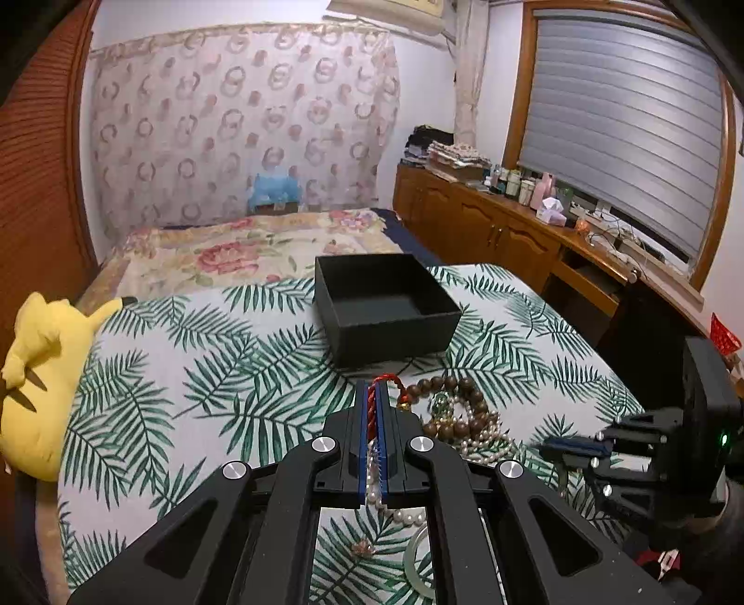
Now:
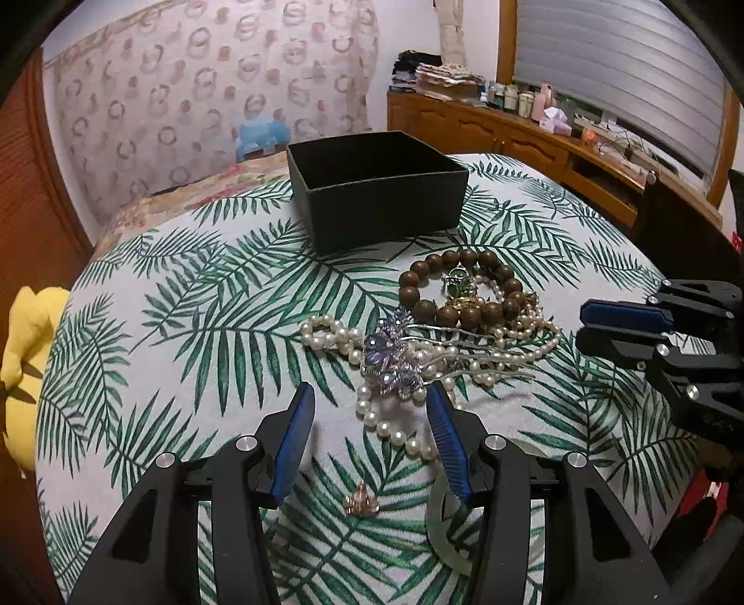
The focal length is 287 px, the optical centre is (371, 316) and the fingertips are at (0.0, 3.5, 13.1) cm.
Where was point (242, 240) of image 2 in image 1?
[272, 338]
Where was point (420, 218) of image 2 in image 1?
[418, 345]
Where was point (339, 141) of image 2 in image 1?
[361, 259]
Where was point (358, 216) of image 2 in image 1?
[372, 344]
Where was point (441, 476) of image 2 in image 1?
[414, 535]
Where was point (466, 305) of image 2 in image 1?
[443, 423]
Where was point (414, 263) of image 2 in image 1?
[410, 385]
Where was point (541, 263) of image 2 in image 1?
[509, 383]
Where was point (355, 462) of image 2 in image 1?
[360, 523]
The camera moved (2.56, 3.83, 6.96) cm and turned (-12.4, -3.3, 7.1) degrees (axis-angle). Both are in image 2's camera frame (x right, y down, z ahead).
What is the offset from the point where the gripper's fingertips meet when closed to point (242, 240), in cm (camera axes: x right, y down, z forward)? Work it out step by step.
In image 1: (272, 338)
Lens distortion: too large to triangulate
Depth ≈ 23.2 cm
Right of the camera ≈ -11.6 cm
Down from the camera ≈ -6.8 cm
From the fingertips = (right, down, depth) − fingertips = (-11.6, -6.8, 23.2) − (0.0, 3.5, 13.1) = (-11.6, -10.3, 10.1) cm
If I closed now, would that point be between the fingertips? no
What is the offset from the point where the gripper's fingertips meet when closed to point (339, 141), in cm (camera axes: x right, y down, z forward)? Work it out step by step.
In image 1: (361, 259)
Lens distortion: too large to triangulate
Depth ≈ 25.3 cm
Right of the camera ≈ -3.3 cm
Down from the camera ≈ -18.0 cm
From the fingertips = (right, down, depth) − fingertips = (-3.3, -18.0, 25.3) − (0.0, 3.5, 13.1) = (-3.3, -21.5, 12.2) cm
If I closed now, would that point be between the fingertips? no
